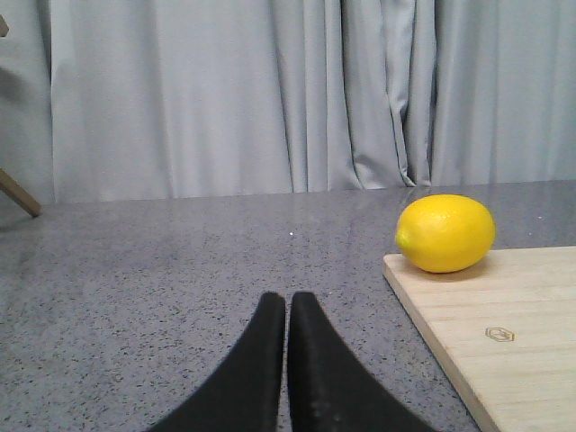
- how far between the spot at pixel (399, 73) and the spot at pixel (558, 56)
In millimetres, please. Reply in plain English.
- Measured in 3D, the distance from the spot at pixel (399, 73) to the spot at pixel (558, 56) is 271 mm.
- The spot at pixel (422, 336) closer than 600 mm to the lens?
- yes
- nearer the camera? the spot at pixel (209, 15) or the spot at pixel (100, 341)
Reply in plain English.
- Of the spot at pixel (209, 15) and the spot at pixel (100, 341), the shallower in depth is the spot at pixel (100, 341).
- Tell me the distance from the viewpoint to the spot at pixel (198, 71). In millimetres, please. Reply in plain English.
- The depth of the spot at pixel (198, 71) is 682 mm.
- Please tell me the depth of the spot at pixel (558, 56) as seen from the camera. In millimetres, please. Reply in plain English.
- The spot at pixel (558, 56) lies at roughly 718 mm from the camera.
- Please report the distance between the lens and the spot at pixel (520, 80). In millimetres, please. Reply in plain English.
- In this image, the depth of the spot at pixel (520, 80) is roughly 736 mm.
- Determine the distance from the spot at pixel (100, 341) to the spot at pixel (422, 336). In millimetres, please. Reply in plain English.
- The direct distance between the spot at pixel (100, 341) and the spot at pixel (422, 336) works out to 231 mm.
